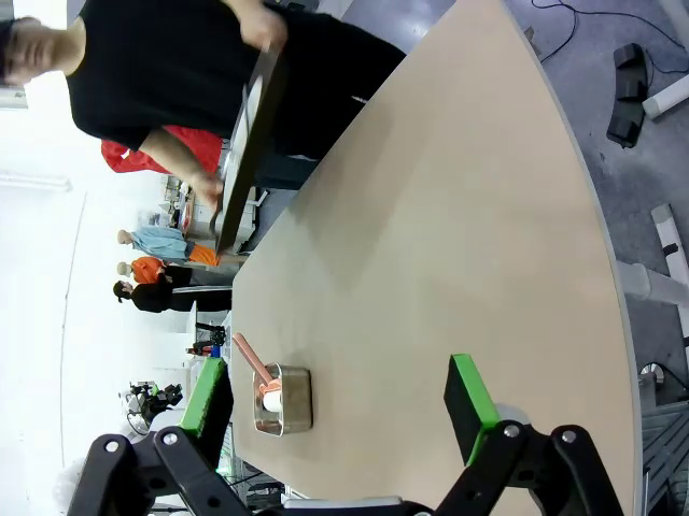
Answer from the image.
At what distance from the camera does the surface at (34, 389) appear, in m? Approximately 3.210 m.
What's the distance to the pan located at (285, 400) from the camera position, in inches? 23.1 in from the camera.
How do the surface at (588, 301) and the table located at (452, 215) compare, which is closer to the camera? The surface at (588, 301) is the nearer one.
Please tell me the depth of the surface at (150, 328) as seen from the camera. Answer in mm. 4158 mm.
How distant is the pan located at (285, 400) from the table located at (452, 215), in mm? About 396 mm.
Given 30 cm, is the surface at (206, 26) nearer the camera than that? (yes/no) no
